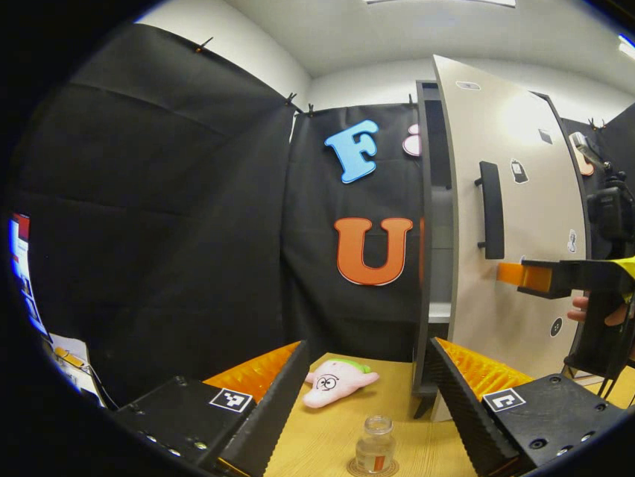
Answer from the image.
<question>What's the range from the camera to the spot at pixel (218, 140) (inches)?</question>
<answer>30.9</answer>
<question>I'd like the distance from the camera to the spot at pixel (246, 290). (in inches)</question>
<answer>34.9</answer>
<question>need distance the spot at pixel (246, 290) to the spot at pixel (557, 157)
(in inches)</question>
<answer>41.7</answer>
<question>Give the depth of the spot at pixel (283, 103) relative to the camera. (in inches)</question>
<answer>40.5</answer>
<question>how far the spot at pixel (283, 103) from the spot at pixel (212, 192)
(in inches)</question>
<answer>25.4</answer>
